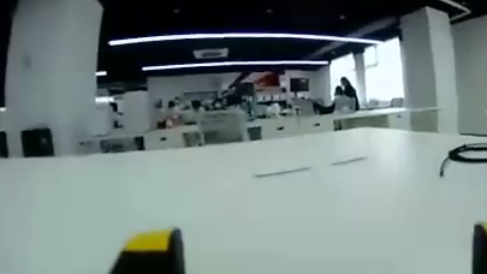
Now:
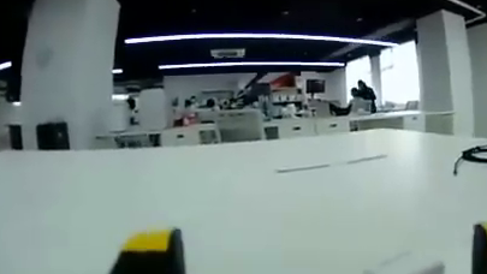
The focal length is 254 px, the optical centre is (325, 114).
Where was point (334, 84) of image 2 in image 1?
[318, 83]
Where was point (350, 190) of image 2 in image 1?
[331, 196]
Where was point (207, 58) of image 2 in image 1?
[190, 58]
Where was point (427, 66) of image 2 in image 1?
[411, 63]
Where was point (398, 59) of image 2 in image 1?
[382, 56]
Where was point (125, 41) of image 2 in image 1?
[109, 43]
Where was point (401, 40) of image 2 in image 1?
[385, 37]
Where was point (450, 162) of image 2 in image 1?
[436, 163]
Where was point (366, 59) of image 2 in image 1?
[350, 57]
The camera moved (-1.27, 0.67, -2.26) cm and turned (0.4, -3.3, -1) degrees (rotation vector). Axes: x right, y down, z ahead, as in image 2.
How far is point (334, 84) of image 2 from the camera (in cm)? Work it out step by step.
Same point in image 1: (318, 83)
Lens distortion: small
With the camera's turn undone = (318, 83) rotated by (-0.4, 3.3, 1) degrees = (333, 85)
Disparity in x = 333 - 334 = -1 px, too small to triangulate
Depth ≈ 606.4 cm
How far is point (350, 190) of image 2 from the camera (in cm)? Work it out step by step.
Same point in image 1: (331, 196)
Lens distortion: small
With the camera's turn undone = (331, 196) rotated by (-0.4, 3.3, 1) degrees = (344, 198)
Disparity in y = 198 - 190 = 8 px, too small to triangulate
Depth ≈ 41.3 cm
